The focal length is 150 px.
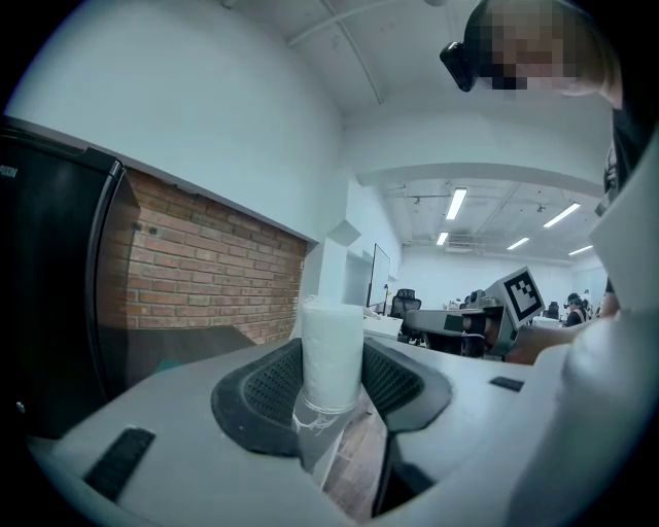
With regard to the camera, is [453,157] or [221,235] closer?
[221,235]

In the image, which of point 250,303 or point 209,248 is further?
point 250,303

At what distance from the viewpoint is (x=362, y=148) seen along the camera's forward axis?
4.434 feet

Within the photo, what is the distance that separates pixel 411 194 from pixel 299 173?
108.25 inches

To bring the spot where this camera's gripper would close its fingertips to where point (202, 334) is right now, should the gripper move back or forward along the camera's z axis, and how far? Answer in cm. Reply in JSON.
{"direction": "forward", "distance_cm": 48.0}

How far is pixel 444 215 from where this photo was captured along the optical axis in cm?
338.7

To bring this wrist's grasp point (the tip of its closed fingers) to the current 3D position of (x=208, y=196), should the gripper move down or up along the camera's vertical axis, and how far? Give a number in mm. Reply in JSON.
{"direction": "up", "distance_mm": 374}

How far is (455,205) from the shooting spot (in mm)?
2484

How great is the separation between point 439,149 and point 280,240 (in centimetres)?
152.2

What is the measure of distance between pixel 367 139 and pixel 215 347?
6.686 ft

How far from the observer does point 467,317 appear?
0.15 m

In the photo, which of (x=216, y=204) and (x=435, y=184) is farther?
(x=435, y=184)

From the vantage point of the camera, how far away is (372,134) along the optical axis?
4.350ft

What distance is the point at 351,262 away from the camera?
77.88 inches

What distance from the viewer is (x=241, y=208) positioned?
736 mm

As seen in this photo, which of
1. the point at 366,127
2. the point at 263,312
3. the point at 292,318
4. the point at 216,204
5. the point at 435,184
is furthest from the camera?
the point at 435,184

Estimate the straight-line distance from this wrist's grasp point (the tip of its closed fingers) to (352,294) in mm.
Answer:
1995

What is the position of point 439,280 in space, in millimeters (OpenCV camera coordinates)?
(3533, 592, 4455)

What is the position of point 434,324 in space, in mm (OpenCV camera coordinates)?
(132, 80, 169)

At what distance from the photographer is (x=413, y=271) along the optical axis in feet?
16.01

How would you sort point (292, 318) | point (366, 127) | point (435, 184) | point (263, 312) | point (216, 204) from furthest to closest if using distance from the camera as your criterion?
point (435, 184)
point (366, 127)
point (292, 318)
point (263, 312)
point (216, 204)

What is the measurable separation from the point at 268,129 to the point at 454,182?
310.7cm

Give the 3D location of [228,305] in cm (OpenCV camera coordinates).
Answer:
(-59.9, 25.0, 79.0)

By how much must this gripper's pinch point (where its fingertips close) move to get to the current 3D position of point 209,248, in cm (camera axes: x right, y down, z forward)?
(-64.6, -12.6, 58.3)

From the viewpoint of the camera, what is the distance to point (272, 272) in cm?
106.7

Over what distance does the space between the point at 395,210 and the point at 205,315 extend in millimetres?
4093

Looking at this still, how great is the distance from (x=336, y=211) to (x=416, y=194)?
2536 millimetres
